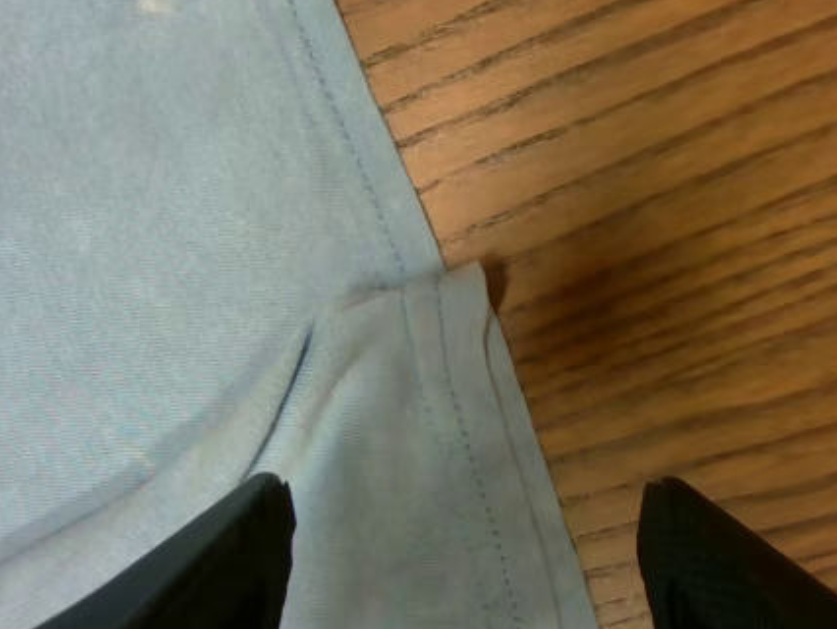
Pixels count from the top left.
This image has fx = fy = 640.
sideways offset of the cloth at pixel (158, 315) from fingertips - left: 2.7 inches
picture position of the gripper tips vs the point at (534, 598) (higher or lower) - higher
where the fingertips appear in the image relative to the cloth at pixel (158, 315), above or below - below
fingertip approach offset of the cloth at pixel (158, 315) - 2.1 inches
